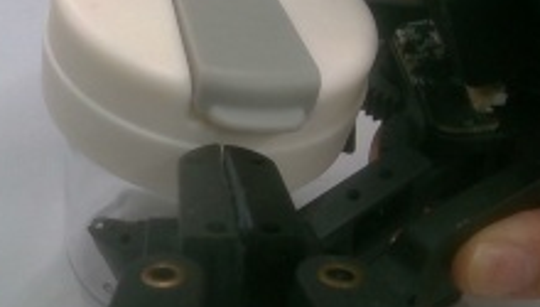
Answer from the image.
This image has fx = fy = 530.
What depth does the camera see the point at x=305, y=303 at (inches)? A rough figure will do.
The distance between the camera and the point at x=305, y=303 comes out to 3 inches.

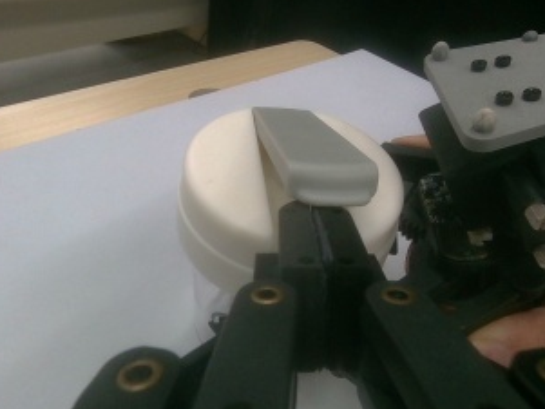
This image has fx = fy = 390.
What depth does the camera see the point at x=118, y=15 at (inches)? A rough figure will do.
The distance between the camera and the point at x=118, y=15 comes out to 55 inches.

